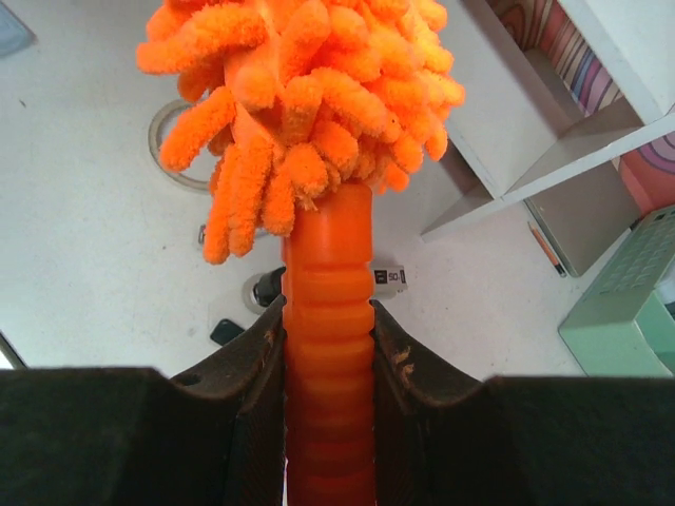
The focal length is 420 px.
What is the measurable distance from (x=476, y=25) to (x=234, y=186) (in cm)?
39.9

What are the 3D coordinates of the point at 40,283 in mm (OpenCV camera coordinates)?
(-219, 19, 307)

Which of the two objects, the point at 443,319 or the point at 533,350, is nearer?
the point at 443,319

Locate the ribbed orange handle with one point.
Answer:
[327,316]

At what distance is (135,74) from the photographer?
1.234 ft

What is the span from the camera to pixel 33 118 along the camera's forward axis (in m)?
0.332

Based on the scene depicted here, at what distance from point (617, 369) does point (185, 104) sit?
54.0cm

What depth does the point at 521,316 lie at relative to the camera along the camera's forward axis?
49.5cm

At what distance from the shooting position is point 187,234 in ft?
1.180

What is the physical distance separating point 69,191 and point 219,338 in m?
0.168

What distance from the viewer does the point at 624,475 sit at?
0.099 feet

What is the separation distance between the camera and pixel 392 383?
0.079 m

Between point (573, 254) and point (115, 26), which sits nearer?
point (115, 26)

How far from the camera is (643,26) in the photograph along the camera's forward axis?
26.3 centimetres

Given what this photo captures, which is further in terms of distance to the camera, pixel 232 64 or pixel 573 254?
pixel 573 254

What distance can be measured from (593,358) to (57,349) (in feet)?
1.777

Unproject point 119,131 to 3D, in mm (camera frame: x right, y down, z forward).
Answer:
(-187, -109, 358)

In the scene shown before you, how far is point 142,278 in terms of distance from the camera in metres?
0.336
